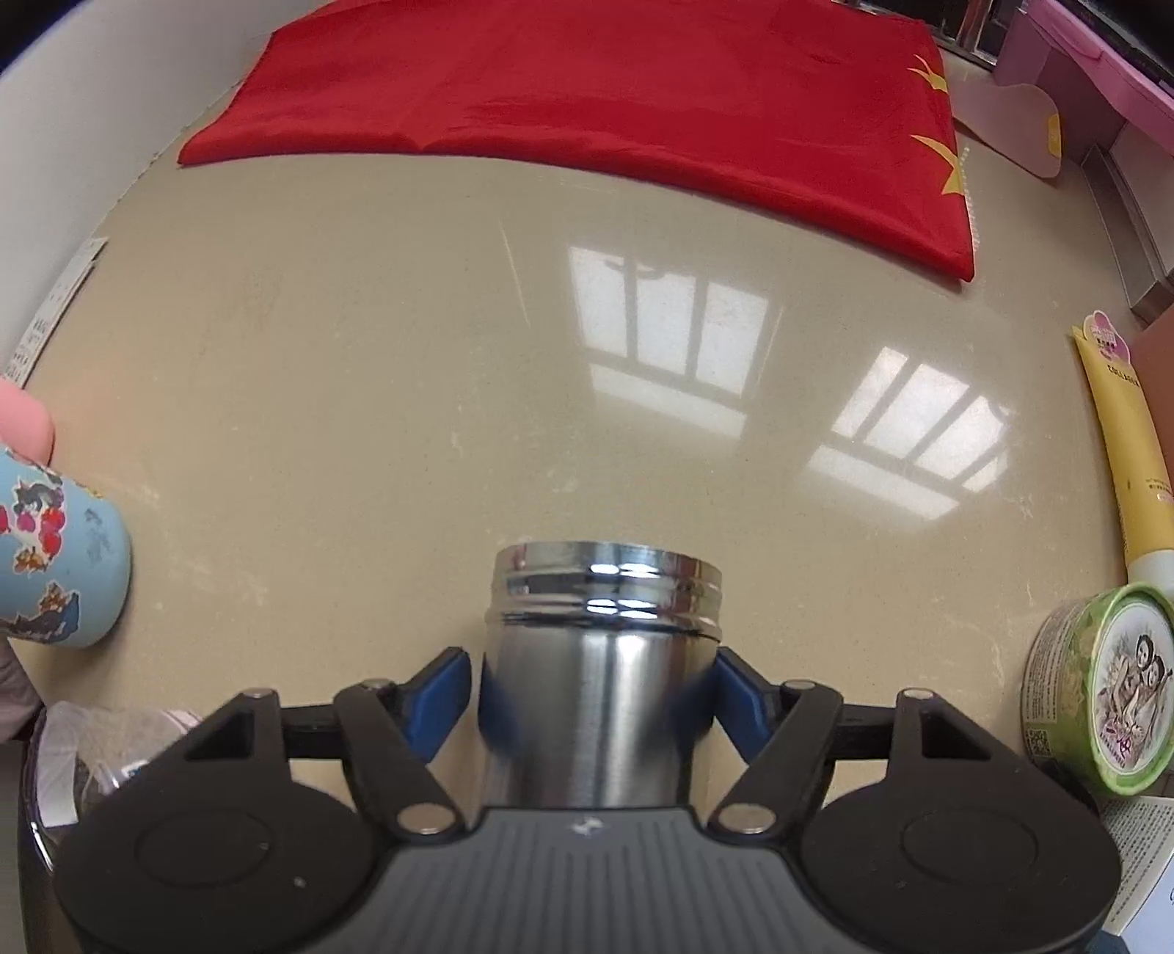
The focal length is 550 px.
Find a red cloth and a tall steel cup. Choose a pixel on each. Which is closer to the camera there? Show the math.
Red cloth: at (797, 107), depth ≈ 23.5 cm
Tall steel cup: at (596, 674), depth ≈ 10.5 cm
Depths: 10.5 < 23.5
Closer: tall steel cup
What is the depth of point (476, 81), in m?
0.26
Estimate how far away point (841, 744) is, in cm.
8.4
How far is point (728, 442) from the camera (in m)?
0.19
